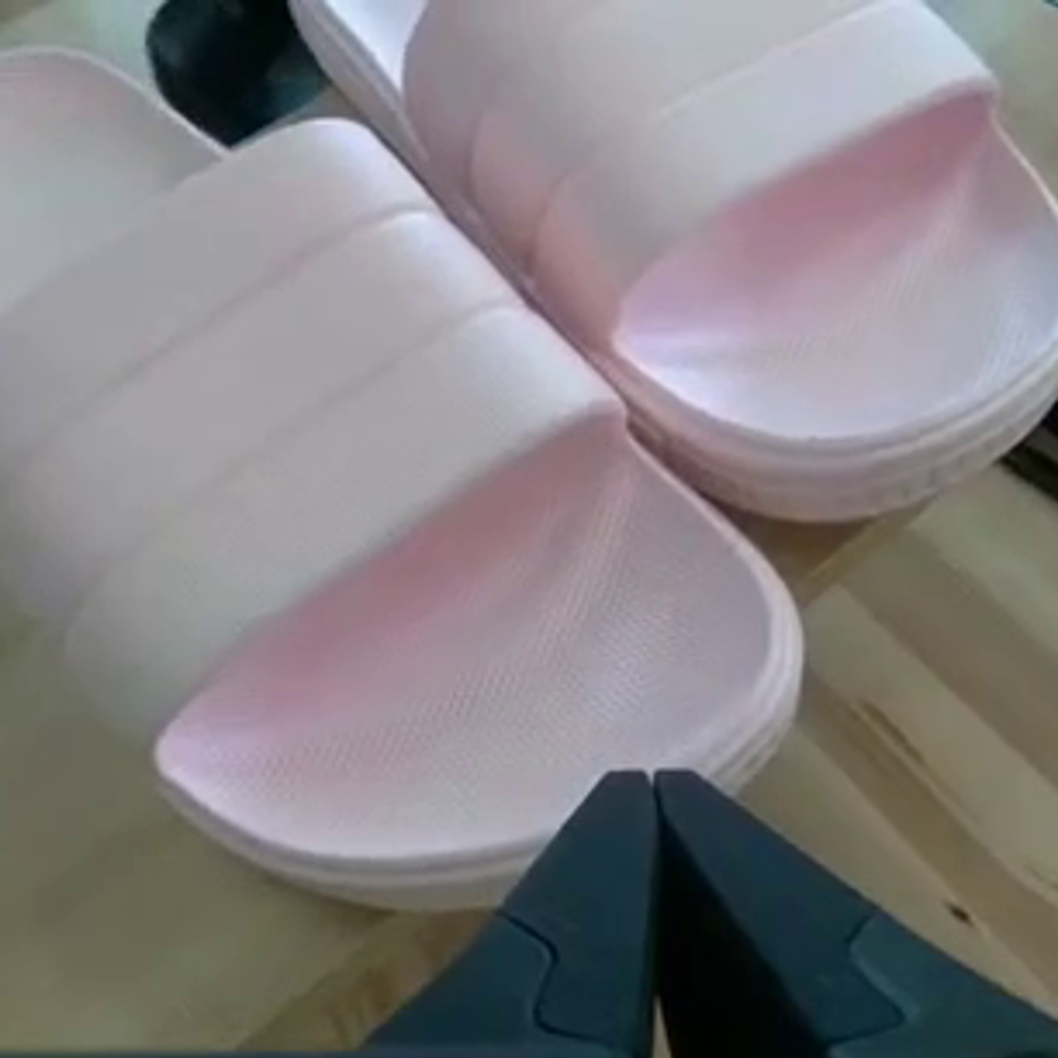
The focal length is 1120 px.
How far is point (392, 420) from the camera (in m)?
0.16
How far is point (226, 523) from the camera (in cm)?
16.1
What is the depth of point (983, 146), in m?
0.21
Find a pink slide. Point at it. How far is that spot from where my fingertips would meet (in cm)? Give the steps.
Where the fingertips would meet: at (662, 813), depth ≈ 10.9 cm
Pink slide: at (375, 575), depth ≈ 17.0 cm
Forward = object depth - fingertip depth = 17.0 - 10.9 = 6.1 cm
Right of the fingertips ≈ -3.8 cm
Down from the fingertips ≈ -2.6 cm
Straight-line distance = sqrt(forward^2 + right^2 + down^2) = sqrt(6.1^2 + (-3.8)^2 + (-2.6)^2) = 7.6 cm
